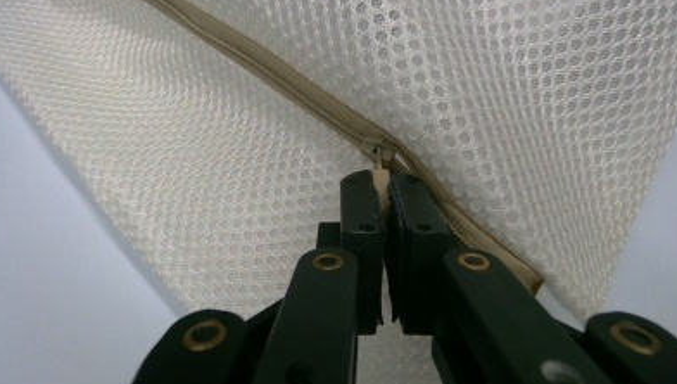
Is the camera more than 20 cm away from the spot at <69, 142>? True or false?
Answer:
false
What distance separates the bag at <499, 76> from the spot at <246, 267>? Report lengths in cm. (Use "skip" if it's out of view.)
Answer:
10 cm
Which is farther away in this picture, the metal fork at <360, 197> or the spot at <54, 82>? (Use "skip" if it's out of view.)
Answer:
skip
